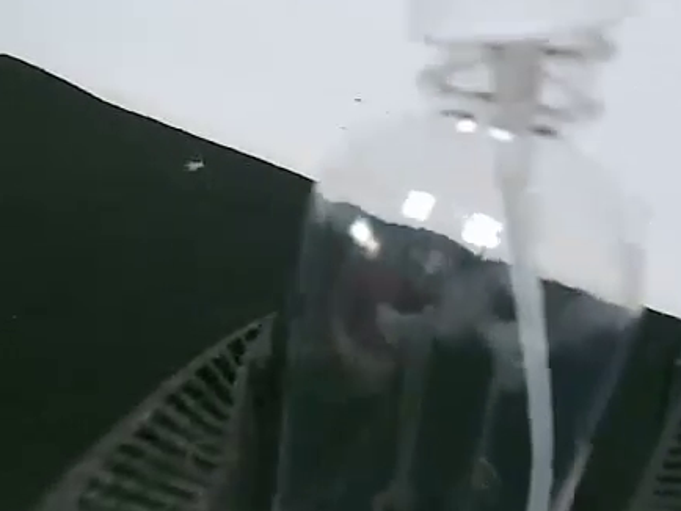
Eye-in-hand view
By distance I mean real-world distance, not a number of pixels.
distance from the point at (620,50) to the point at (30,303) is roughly 20.9 cm
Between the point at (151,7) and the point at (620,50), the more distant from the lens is the point at (151,7).
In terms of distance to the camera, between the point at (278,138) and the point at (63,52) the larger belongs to the point at (63,52).
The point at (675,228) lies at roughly 24.7 cm from the camera.
